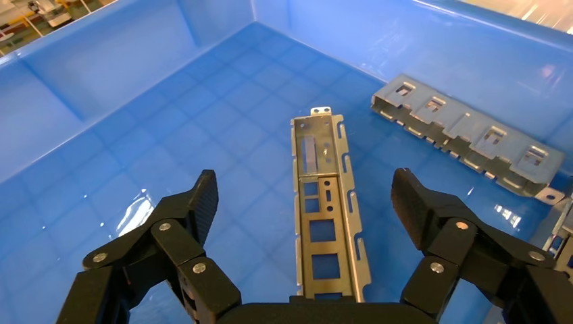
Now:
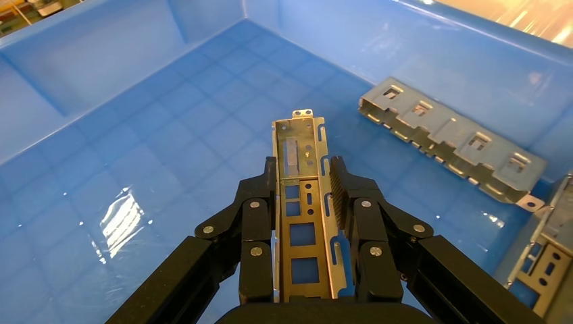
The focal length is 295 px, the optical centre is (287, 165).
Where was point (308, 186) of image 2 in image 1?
[327, 183]
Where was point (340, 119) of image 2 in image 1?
[353, 117]
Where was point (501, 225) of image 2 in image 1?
[519, 218]
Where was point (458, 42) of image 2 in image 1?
[470, 36]
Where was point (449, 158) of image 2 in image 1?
[465, 152]
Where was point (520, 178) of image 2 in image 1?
[538, 171]
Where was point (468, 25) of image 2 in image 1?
[481, 20]
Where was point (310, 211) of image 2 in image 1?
[329, 208]
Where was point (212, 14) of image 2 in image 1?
[222, 18]
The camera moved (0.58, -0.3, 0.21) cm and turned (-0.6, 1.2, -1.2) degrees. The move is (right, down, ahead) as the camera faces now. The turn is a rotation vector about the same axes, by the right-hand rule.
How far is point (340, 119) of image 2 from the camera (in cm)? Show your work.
Match in image 1: (353, 117)
Lens distortion: small
Corrected for the turn = (353, 117) rotated by (0.6, -1.2, 1.2) degrees = (348, 115)
Shift in x = 348 - 340 = 8 px, too small to triangulate
Depth ≈ 22.6 cm
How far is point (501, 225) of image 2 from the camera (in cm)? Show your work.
Match in image 1: (519, 218)
Lens distortion: small
Corrected for the turn = (519, 218) rotated by (0.6, -1.2, 1.2) degrees = (508, 219)
Shift in x = 508 - 501 = 7 px, too small to triangulate
Depth ≈ 17.2 cm
